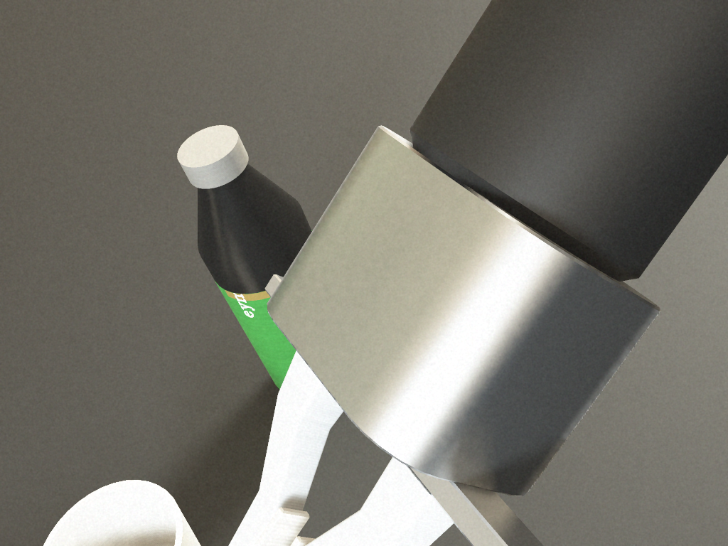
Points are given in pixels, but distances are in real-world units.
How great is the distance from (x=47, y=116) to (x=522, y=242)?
765 mm

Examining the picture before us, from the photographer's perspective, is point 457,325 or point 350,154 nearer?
point 457,325

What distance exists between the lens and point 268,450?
0.758 feet

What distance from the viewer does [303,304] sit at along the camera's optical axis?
0.202 m

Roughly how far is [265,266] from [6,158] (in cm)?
49.6

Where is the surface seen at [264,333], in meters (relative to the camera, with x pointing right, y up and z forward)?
(-0.052, -0.031, 0.445)

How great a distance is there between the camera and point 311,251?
0.206 m

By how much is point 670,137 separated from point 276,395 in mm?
375

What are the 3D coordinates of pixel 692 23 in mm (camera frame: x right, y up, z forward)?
(63, 48, 163)

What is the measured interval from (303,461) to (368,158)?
84mm

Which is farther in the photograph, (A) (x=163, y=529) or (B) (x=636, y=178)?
(A) (x=163, y=529)

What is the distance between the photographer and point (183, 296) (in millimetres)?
597

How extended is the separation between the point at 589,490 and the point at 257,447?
0.187 meters

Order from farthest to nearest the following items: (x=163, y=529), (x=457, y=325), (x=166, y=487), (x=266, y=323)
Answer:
(x=166, y=487), (x=266, y=323), (x=163, y=529), (x=457, y=325)

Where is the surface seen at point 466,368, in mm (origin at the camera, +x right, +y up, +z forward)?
(20, -19, 169)

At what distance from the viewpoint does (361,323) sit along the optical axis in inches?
7.29

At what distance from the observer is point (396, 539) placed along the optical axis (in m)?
0.190

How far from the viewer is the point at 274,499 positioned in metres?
0.224

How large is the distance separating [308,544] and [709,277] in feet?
1.154

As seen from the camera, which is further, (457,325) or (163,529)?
(163,529)

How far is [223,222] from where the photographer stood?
1.315 ft

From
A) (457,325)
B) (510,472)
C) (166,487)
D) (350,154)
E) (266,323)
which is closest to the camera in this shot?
(457,325)

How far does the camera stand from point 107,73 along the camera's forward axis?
0.863m
